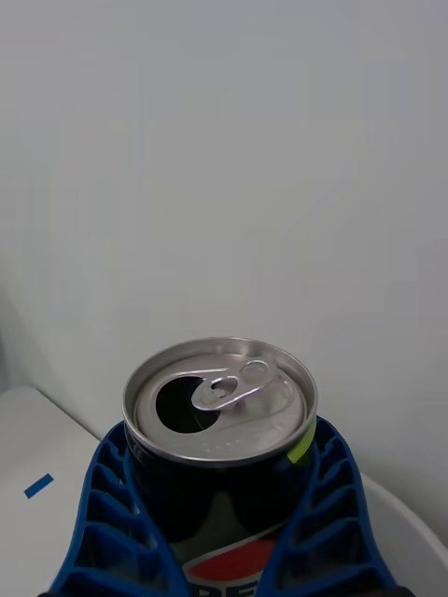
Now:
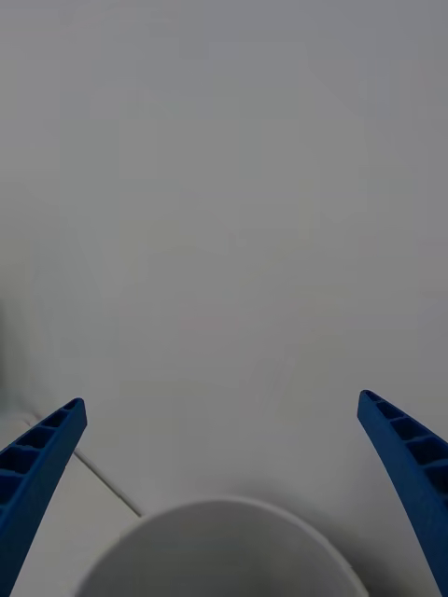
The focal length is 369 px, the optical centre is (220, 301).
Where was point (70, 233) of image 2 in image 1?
[43, 159]
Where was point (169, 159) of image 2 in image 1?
[144, 11]
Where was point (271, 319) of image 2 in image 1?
[292, 206]
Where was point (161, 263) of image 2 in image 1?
[149, 166]
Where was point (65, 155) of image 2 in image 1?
[23, 53]
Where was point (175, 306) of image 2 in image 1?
[170, 220]
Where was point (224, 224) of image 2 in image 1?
[222, 85]
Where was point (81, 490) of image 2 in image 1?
[89, 461]
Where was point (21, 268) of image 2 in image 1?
[0, 220]
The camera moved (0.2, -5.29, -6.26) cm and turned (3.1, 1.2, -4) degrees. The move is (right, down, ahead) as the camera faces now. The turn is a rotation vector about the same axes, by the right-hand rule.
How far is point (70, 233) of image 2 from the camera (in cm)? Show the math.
Same point in image 1: (43, 159)
Lens distortion: small
Without the rotation = (43, 159) rotated by (-3.1, -1.2, 4) degrees = (47, 168)
Parallax in y = 168 - 233 = -65 px
Pixels from centre = 168 - 301 = -133 px
Depth = (focal length * move down - pixels from centre * move ahead) / parallax = (369 * (-5.29) - (-133) * (-6.26)) / (-65) = (-1952.01 - 832.58) / (-65) = -2784.59 / (-65) = 42.8 cm
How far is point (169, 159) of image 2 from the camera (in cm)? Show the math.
Same point in image 1: (144, 11)
Lens distortion: too large to triangulate
Depth by eye ~ 28.8 cm
